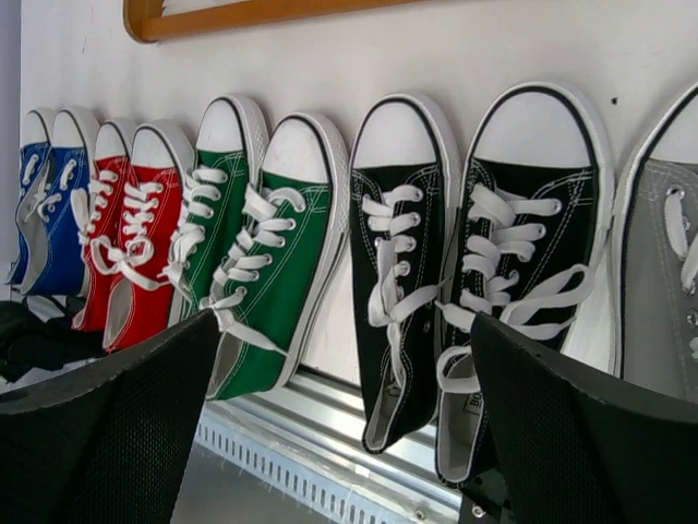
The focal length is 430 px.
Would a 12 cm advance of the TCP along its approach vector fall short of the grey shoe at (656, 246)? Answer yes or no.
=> No
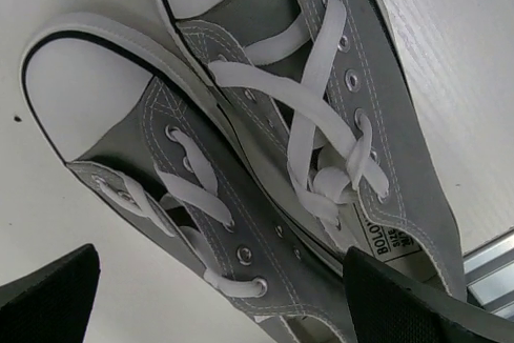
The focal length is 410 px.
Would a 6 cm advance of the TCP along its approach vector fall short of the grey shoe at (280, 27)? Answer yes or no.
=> Yes
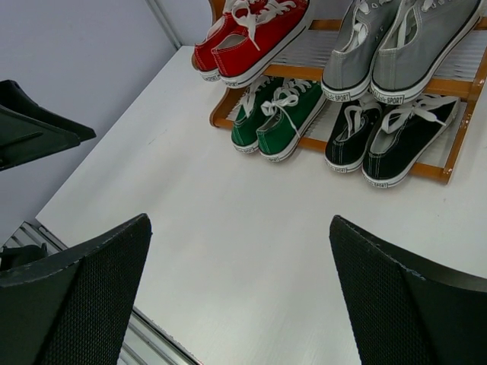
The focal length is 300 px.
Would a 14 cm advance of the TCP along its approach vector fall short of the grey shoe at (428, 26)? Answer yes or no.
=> Yes
